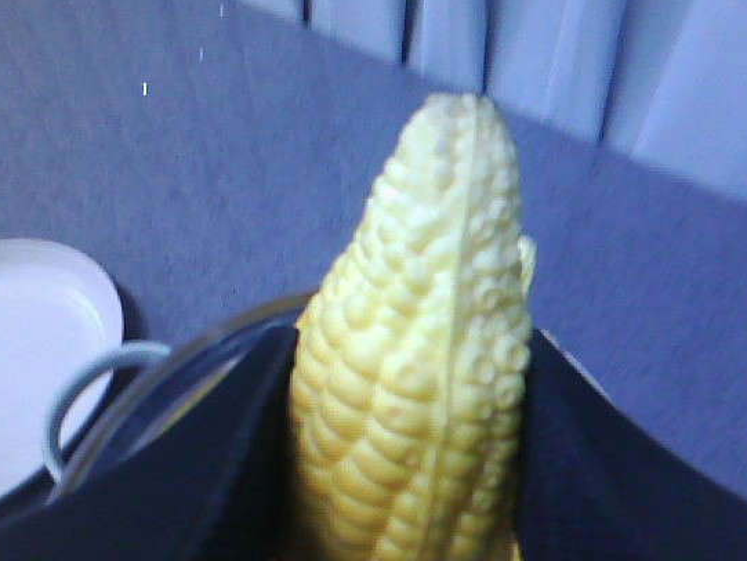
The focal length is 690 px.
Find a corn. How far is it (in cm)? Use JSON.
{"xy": [408, 387], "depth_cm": 8.9}
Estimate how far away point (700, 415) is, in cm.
45.0
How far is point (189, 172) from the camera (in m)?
0.624
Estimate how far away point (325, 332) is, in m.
0.098
